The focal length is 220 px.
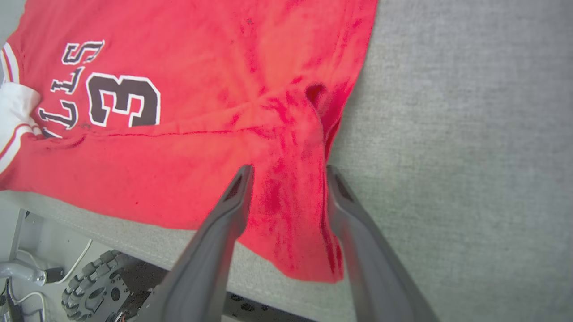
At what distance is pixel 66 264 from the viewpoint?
2.233ft

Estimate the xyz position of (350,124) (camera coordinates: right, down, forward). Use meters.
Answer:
(0.035, -0.019, 0.118)

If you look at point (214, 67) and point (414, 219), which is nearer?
point (414, 219)

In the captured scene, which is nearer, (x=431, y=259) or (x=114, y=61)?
(x=431, y=259)

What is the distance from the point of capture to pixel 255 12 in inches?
5.44

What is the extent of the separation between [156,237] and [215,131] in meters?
0.102

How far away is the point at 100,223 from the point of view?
0.638ft

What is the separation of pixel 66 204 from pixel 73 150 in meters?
0.075

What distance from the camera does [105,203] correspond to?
17.3 cm

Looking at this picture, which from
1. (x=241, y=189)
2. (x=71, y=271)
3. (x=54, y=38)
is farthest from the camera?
(x=71, y=271)

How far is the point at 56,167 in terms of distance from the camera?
7.45 inches

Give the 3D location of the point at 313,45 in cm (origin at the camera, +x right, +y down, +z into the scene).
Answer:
(1.6, -6.4, 12.2)

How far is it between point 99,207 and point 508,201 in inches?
10.62

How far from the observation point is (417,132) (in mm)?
108

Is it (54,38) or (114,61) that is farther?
(54,38)

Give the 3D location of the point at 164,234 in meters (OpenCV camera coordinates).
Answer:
(-0.093, 0.058, 0.166)

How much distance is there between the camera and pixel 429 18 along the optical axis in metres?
0.111

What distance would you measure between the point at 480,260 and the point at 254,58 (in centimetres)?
16.0

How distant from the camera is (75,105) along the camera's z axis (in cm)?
18.8

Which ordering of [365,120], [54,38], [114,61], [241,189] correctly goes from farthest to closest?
[54,38] > [114,61] > [365,120] > [241,189]

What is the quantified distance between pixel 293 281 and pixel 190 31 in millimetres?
180

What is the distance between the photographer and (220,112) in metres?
0.138

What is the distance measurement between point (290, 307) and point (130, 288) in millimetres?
442
